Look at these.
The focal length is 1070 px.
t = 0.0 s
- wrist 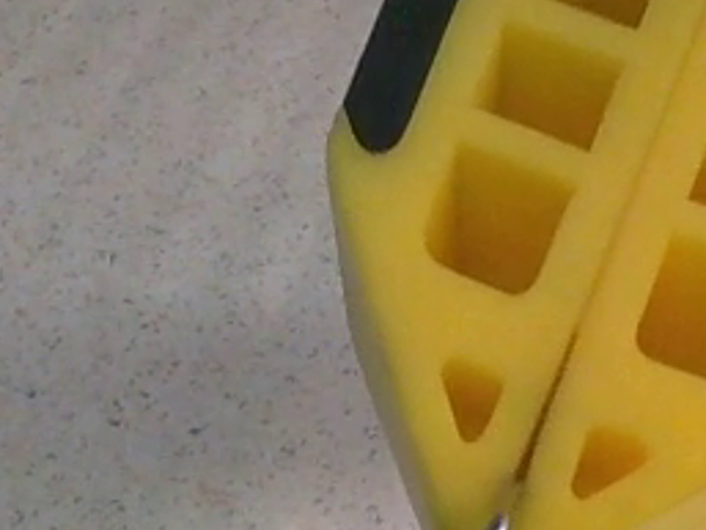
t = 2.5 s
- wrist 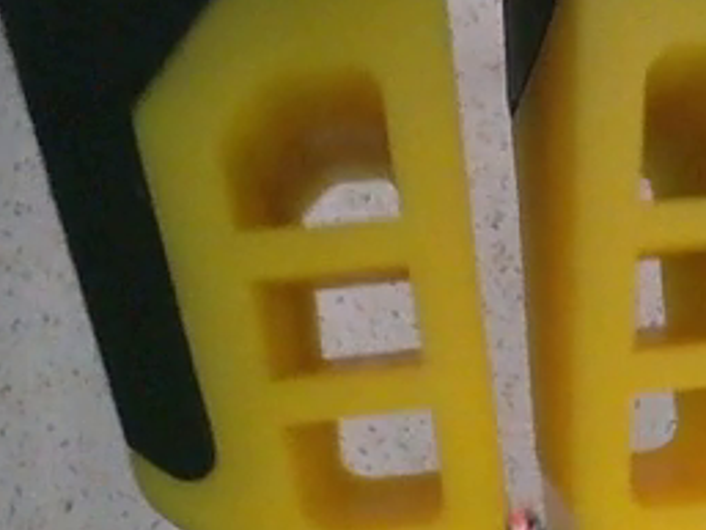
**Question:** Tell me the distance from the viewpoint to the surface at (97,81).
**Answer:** 3 in.

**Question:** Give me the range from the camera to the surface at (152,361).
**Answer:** 3 in.

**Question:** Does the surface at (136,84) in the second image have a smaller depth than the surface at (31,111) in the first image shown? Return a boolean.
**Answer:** True

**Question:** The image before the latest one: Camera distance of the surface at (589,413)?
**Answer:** 3 in.

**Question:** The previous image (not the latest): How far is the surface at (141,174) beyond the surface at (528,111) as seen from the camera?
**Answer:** 17 in.

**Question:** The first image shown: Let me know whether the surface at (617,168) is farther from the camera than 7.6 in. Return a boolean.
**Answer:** False

